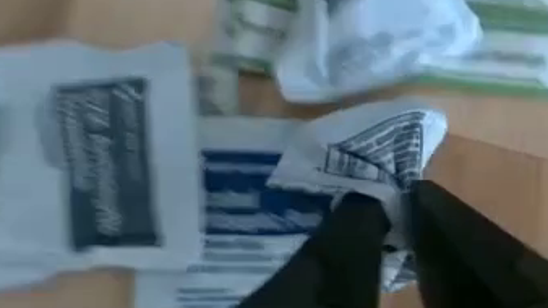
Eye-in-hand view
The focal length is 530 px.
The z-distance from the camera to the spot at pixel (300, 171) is one hundred fourteen millimetres.
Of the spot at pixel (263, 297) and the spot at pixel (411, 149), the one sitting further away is the spot at pixel (411, 149).
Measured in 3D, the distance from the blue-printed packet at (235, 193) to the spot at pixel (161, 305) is twenty-eight millimetres.
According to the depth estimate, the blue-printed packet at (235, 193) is one hundred seventeen millimetres from the camera.
